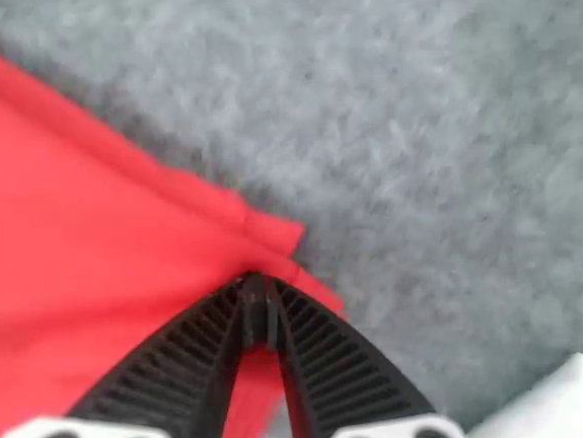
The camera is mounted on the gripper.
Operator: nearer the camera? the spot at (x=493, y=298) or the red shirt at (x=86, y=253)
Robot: The red shirt at (x=86, y=253).
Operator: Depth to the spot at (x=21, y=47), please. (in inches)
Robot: 4.9 in.
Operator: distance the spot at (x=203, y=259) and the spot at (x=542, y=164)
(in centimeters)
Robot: 11.2 cm.
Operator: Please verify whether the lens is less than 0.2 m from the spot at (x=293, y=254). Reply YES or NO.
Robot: YES.
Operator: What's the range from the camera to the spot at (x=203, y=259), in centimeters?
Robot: 13.3 cm.
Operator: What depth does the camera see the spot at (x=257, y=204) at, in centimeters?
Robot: 14.2 cm.
